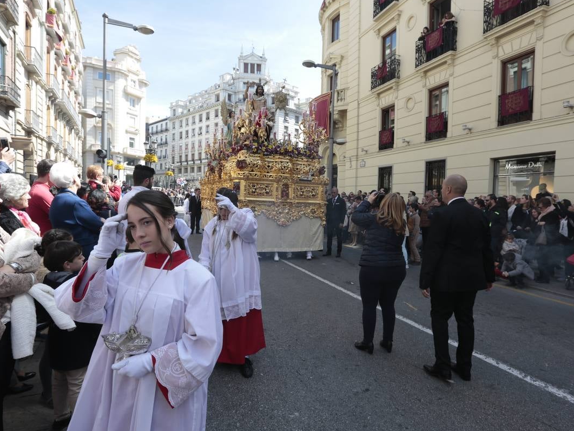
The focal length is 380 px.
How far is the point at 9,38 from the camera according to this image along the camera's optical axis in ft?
53.3

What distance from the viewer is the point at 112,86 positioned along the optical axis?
2032 inches

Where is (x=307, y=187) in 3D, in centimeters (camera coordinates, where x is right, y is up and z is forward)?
(58, 80, 1080)

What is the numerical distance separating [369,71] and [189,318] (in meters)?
19.7

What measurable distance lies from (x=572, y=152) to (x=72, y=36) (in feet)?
127

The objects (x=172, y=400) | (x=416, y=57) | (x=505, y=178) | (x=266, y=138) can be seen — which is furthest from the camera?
(x=416, y=57)

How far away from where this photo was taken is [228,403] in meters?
3.20

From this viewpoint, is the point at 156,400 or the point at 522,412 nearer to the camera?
the point at 156,400

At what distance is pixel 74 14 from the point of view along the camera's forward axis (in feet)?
119

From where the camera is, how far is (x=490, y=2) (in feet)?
41.8

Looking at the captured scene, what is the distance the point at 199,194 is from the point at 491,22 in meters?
12.3

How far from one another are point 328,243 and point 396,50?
10.9 meters

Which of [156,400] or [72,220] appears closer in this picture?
[156,400]

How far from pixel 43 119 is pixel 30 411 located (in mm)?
24303

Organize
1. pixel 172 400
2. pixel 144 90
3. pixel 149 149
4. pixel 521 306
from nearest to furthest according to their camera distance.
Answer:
1. pixel 172 400
2. pixel 521 306
3. pixel 149 149
4. pixel 144 90

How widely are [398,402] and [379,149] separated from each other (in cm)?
1624

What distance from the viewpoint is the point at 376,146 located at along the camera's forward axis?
60.9ft

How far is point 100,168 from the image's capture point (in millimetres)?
5718

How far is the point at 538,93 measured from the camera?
1122cm

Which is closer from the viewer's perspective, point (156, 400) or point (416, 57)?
point (156, 400)

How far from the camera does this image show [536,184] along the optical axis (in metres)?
11.5

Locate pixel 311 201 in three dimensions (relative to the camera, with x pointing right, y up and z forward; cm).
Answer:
(70, 39, 1081)

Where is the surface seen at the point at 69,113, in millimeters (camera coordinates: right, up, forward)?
(-17573, 8228, 30896)
